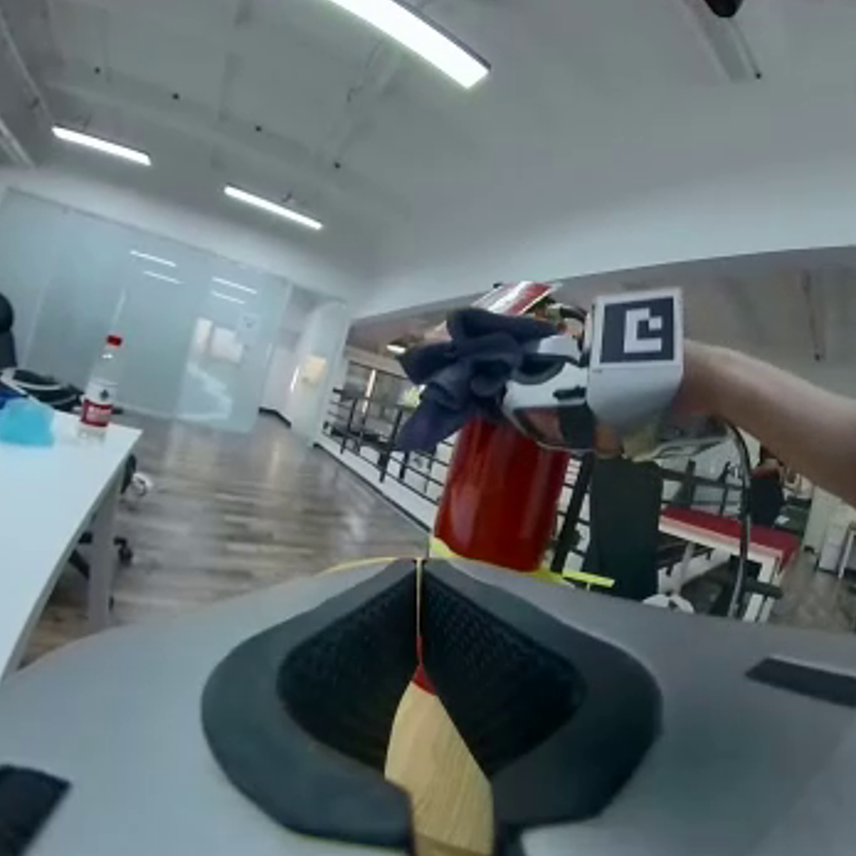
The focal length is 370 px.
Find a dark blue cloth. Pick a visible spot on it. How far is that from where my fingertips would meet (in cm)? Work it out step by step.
Where the fingertips would meet: at (443, 550), depth ≈ 11.0 cm
Dark blue cloth: at (467, 373), depth ≈ 30.1 cm
Ahead = object depth − fingertip depth = 30.1 − 11.0 = 19.1 cm
Right of the fingertips ≈ 3.3 cm
Down from the fingertips ≈ -5.8 cm
Total distance = √(ahead² + right² + down²) = √(19.1² + 3.3² + (-5.8)²) = 20.2 cm
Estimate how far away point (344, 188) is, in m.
4.694
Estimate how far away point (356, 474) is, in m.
4.495
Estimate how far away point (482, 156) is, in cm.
362.7
